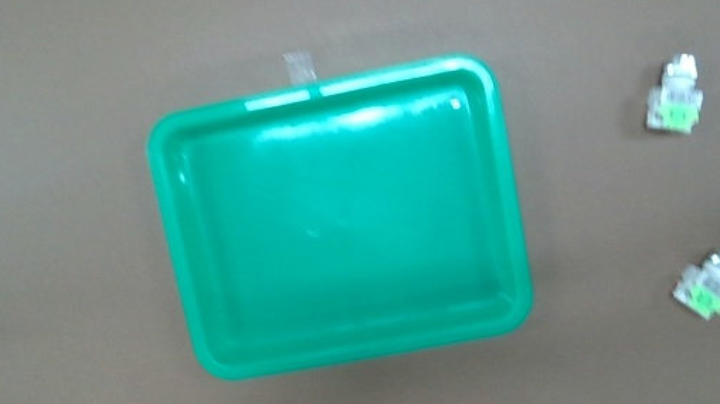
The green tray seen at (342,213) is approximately 12.9 inches in width.
